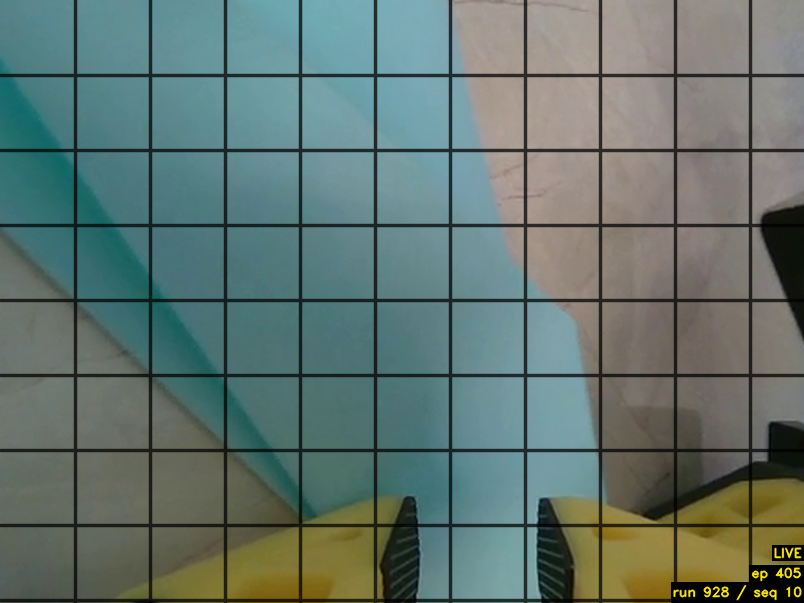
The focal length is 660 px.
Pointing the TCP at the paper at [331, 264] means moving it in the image up.
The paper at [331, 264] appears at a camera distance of 4 inches.
